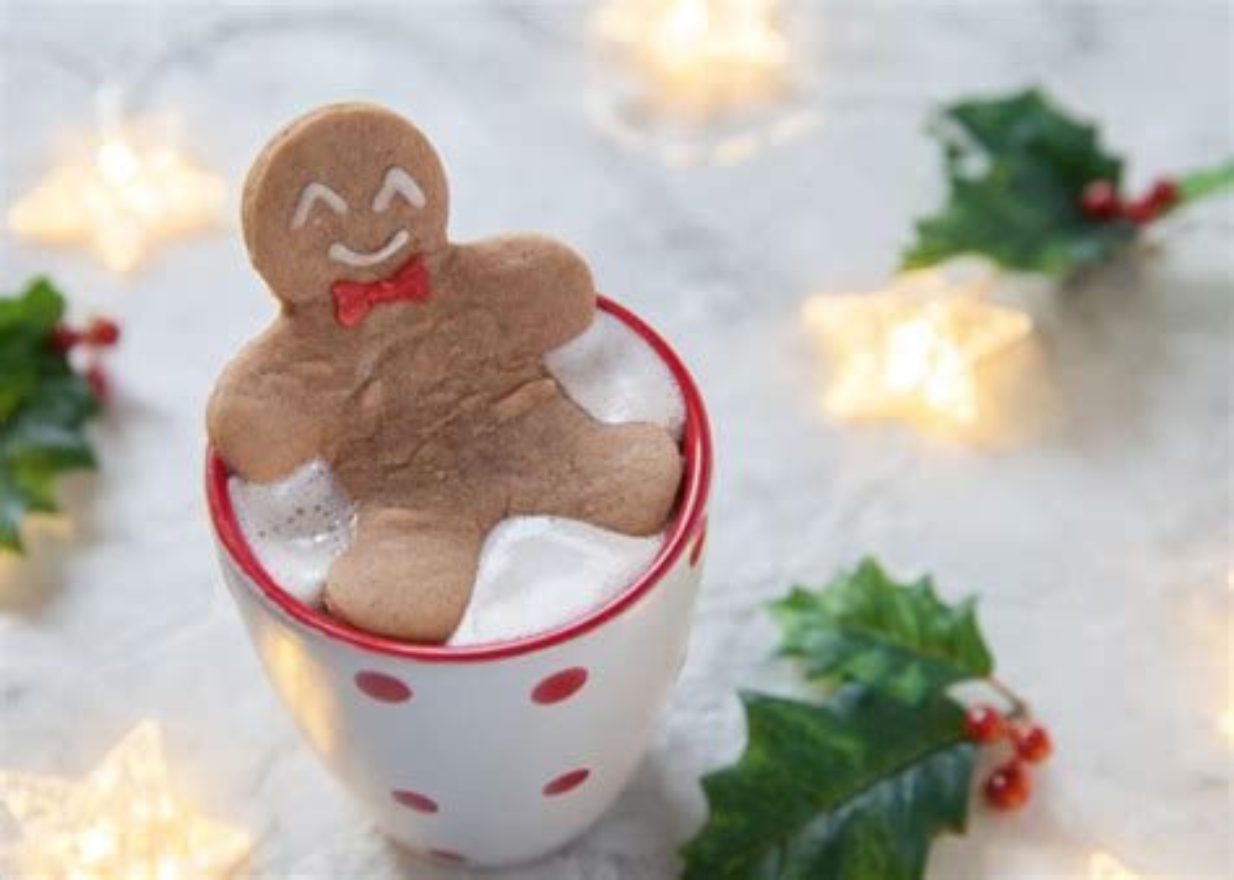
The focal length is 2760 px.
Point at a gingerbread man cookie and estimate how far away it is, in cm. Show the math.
Pixel: (417, 371)
Edges: (292, 126), (495, 522)
Span in pixels = √((495 − 292)² + (522 − 126)²) = 445 px
Actual span ≈ 7.5 cm
Distance = focal length × actual span ÷ span in pixels = 2760 × 7.5 ÷ 445 = 46.5 cm
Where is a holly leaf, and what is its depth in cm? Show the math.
Pixel: (1019, 188)
Edges: (946, 167), (1136, 227)
Span in pixels = √((1136 − 946)² + (227 − 167)²) = 199 px
Actual span ≈ 4.5 cm
Distance = focal length × actual span ÷ span in pixels = 2760 × 4.5 ÷ 199 = 62.4 cm
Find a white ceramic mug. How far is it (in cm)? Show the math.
Pixel: (488, 701)
Edges: (311, 738), (685, 633)
Span in pixels = √((685 − 311)² + (738 − 633)²) = 388 px
Actual span ≈ 6.6 cm
Distance = focal length × actual span ÷ span in pixels = 2760 × 6.6 ÷ 388 = 46.9 cm
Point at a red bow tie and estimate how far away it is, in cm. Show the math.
Pixel: (381, 292)
Edges: (334, 308), (428, 274)
Span in pixels = √((428 − 334)² + (308 − 274)²) = 100 px
Actual span ≈ 1.7 cm
Distance = focal length × actual span ÷ span in pixels = 2760 × 1.7 ÷ 100 = 46.9 cm
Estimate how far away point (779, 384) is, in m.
0.61
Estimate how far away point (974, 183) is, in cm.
60.9
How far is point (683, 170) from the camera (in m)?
0.65
